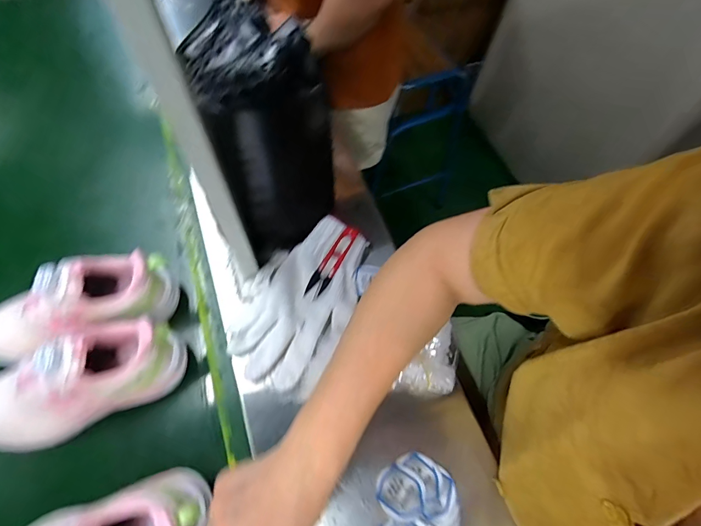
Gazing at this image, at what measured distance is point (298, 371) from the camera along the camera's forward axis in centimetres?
41.0

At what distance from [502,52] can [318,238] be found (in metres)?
1.212

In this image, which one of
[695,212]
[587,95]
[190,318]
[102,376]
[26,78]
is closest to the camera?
[695,212]

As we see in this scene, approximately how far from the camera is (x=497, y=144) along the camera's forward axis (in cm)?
165.7

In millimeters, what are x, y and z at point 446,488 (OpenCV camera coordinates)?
(94, 223, 372)

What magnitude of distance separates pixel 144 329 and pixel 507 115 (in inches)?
61.83

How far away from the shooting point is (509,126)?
1575 mm

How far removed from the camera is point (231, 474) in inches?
11.54

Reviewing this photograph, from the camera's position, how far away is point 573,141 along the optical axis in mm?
1605

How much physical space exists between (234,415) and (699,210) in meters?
0.426

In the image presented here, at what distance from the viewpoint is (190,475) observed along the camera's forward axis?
377 millimetres

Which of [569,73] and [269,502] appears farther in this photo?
[569,73]

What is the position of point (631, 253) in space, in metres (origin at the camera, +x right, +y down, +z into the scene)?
(0.148, -0.005, 0.206)

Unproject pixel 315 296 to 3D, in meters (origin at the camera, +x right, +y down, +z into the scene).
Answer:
(-0.043, 0.040, 0.448)

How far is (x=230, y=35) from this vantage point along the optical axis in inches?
15.98

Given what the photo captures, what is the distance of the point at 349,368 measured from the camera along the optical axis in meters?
0.309

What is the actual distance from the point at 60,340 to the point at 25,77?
1.839ft

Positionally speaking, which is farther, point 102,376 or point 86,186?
point 86,186

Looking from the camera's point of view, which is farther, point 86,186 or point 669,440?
point 86,186

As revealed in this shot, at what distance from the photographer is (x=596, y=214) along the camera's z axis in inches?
8.69

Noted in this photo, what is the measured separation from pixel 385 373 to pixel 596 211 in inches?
7.36

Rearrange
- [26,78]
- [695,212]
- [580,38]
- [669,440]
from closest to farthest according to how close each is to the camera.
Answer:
1. [695,212]
2. [669,440]
3. [26,78]
4. [580,38]

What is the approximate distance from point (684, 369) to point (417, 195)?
43.37 inches
